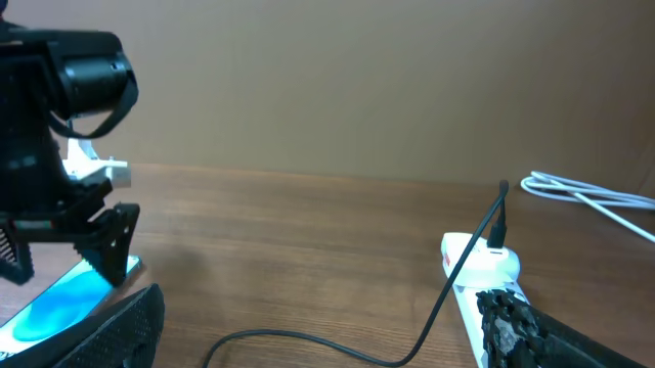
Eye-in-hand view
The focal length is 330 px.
Operator: If you cropped inward from the right edge of this photo, which would be cut off first, the charger at pixel x=479, y=266 or the phone at pixel x=46, y=308?
1: the phone
2: the charger
Robot: 2
Operator: Suppose the phone at pixel x=46, y=308 leans over sideways onto the charger at pixel x=479, y=266. Which side of the phone at pixel x=46, y=308 should be propped, right or left, camera's view?
1: left
2: right
Robot: 2
